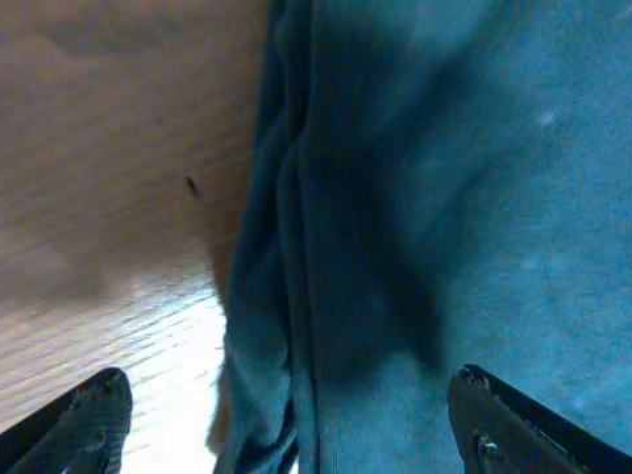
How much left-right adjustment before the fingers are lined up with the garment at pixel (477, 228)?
Right 51 mm
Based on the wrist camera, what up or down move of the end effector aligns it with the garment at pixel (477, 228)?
Up 23 mm
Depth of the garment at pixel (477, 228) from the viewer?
116 mm
